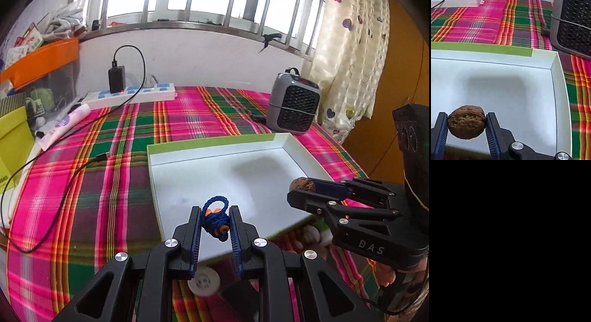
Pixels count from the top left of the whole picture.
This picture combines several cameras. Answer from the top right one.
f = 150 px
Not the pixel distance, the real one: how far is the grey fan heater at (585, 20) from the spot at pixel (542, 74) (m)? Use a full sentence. The direct distance between the grey fan heater at (585, 20) and the spot at pixel (542, 74) works out to 0.114 m.
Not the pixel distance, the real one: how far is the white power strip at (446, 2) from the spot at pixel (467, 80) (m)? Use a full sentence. The direct distance between the white power strip at (446, 2) and the spot at pixel (467, 80) works out to 0.304 m.
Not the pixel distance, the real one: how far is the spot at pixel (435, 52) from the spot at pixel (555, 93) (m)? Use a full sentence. The direct distance between the spot at pixel (435, 52) and the spot at pixel (555, 93) works out to 0.193 m.
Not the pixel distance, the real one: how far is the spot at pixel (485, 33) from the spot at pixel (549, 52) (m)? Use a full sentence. The direct distance between the spot at pixel (485, 33) and the spot at pixel (549, 52) works out to 0.142 m.
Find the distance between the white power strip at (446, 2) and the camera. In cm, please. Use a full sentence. Seen from the camera, the white power strip at (446, 2) lies at a depth of 37.5 cm.
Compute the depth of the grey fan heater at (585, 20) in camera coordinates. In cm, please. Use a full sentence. The z-distance from the camera to the grey fan heater at (585, 20) is 21.4 cm.
